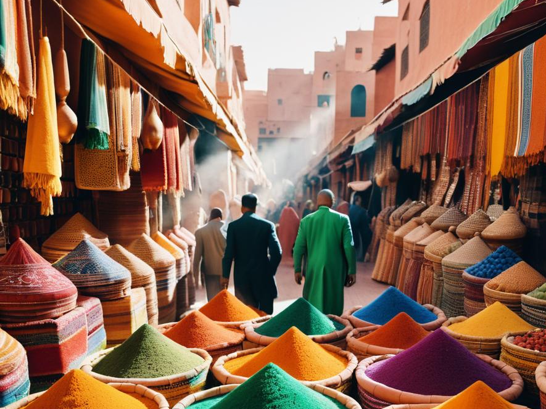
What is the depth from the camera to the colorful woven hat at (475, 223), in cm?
434.0
